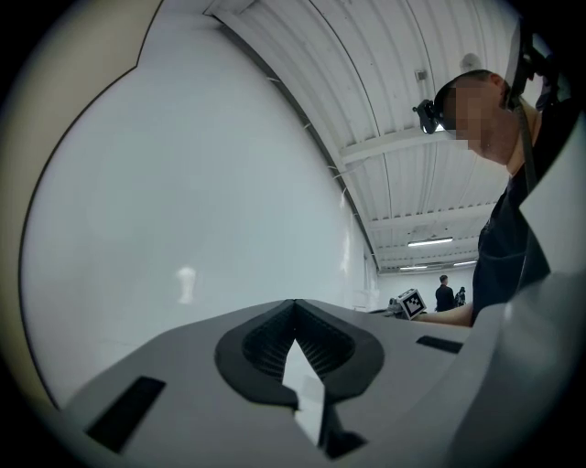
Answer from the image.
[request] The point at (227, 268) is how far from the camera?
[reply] The distance between the lens and the point at (227, 268) is 503 millimetres.
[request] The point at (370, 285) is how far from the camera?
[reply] The distance between the lens and the point at (370, 285) is 4160 millimetres.
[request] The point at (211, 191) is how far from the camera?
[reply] The distance between the lens and the point at (211, 191) is 482 millimetres.
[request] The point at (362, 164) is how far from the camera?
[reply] The distance between the lens and the point at (362, 164) is 1697 millimetres.
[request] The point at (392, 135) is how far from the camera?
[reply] The distance between the lens and the point at (392, 135) is 1161 millimetres.
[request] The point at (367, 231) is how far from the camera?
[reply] The distance between the lens and the point at (367, 231) is 2964 millimetres.
